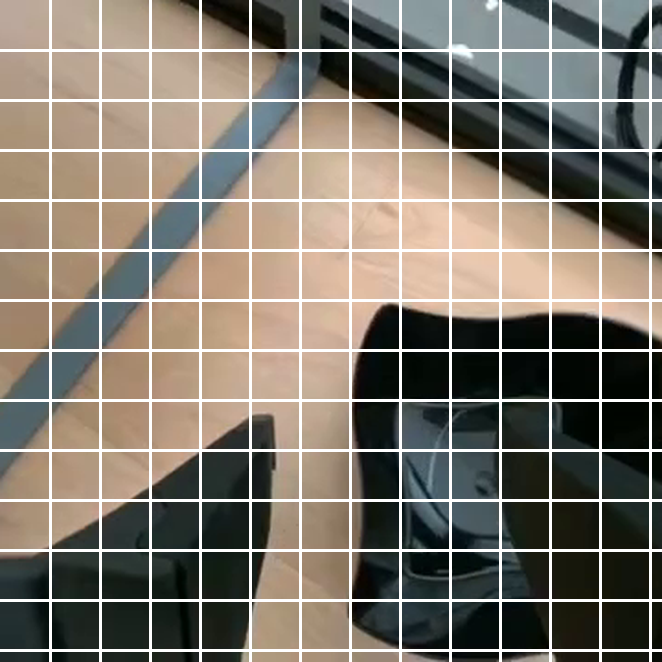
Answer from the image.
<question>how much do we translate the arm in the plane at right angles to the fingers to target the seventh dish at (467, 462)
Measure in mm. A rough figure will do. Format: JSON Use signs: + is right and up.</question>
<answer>{"right_mm": 33, "up_mm": -42}</answer>
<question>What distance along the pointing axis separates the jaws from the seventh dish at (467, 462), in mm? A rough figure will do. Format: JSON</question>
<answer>{"estimate_mm": 57}</answer>
